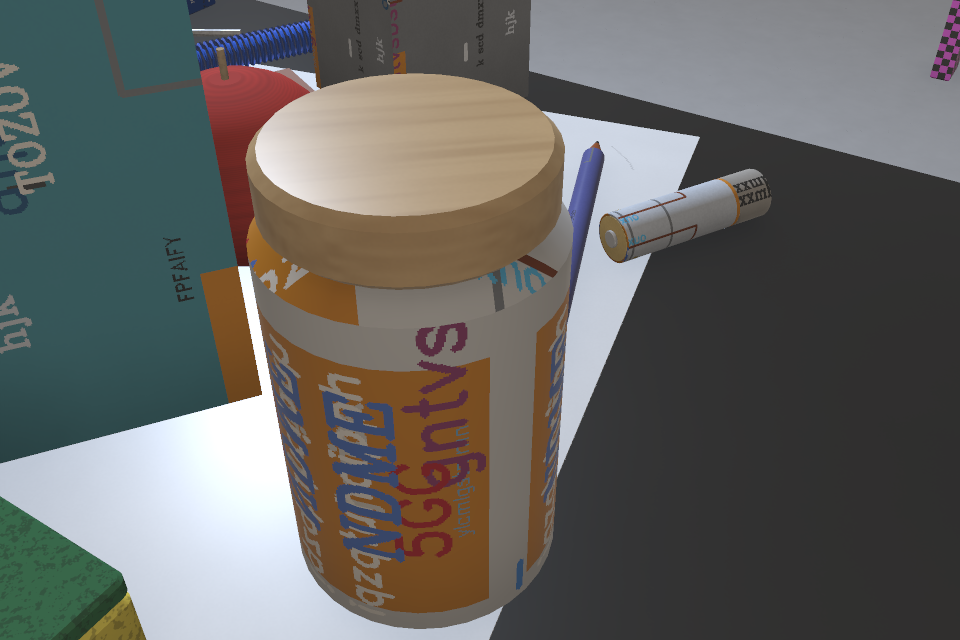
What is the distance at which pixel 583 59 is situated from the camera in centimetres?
246.2

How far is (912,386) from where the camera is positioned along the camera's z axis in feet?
0.975

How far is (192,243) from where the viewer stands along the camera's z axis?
25.4 centimetres

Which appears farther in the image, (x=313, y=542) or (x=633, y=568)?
(x=633, y=568)

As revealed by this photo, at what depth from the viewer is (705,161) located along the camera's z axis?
0.406 meters

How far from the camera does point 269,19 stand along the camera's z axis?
0.530m

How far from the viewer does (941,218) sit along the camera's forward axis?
1.218ft

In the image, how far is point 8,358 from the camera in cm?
25.3

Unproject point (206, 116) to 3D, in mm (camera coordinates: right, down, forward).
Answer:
(-66, -49, 236)

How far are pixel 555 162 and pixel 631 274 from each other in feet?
0.564

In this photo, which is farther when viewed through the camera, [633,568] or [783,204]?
[783,204]

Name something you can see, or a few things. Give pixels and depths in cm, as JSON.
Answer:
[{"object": "jar", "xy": [415, 337], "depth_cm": 17.0}]

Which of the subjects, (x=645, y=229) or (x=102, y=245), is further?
(x=645, y=229)

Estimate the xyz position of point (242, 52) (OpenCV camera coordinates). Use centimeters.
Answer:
(-11.2, -12.6, 45.9)

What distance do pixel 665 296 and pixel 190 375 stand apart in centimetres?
15.8

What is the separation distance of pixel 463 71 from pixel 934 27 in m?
2.609

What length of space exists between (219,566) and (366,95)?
12.5cm

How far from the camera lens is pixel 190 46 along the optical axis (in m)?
0.225
